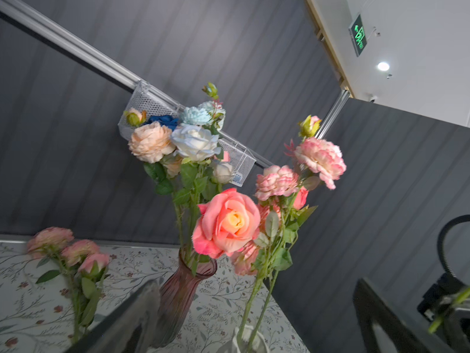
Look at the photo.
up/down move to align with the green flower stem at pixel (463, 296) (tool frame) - 11.7 centimeters down.
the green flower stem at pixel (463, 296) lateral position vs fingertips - 22.6 centimeters right.
